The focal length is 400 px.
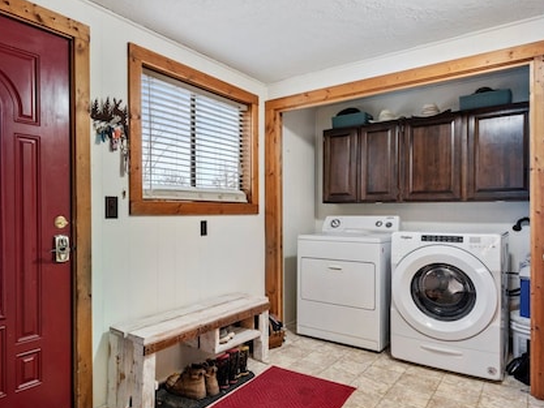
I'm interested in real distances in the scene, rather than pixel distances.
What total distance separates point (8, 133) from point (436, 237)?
275cm

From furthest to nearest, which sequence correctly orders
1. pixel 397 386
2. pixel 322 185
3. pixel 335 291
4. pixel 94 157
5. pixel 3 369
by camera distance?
pixel 322 185
pixel 335 291
pixel 397 386
pixel 94 157
pixel 3 369

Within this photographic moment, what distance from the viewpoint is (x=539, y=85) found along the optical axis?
2619 millimetres

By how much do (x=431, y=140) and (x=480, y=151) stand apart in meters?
0.37

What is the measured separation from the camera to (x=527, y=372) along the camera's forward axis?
2769mm

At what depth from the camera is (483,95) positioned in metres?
3.21

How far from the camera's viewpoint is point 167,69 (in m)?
2.61

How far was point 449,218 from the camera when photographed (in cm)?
366

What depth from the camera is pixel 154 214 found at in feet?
8.08

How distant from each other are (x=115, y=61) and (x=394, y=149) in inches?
94.3

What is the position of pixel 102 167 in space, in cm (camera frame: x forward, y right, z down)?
(216, -97, -21)

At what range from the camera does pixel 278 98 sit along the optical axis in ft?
11.8

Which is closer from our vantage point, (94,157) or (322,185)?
(94,157)

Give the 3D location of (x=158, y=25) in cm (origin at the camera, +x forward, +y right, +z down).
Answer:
(243, -72, -112)

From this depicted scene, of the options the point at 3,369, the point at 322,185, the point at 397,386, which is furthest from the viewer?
the point at 322,185

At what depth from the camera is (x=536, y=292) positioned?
8.49 feet

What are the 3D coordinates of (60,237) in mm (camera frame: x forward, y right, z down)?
(1940, -1100, 176)

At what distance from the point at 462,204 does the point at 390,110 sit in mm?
1076

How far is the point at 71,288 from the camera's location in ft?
6.57

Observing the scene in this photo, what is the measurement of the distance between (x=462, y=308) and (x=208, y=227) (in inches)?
74.1

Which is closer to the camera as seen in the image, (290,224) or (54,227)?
(54,227)

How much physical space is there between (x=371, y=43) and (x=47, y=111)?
216 centimetres

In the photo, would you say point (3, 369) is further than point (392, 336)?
No
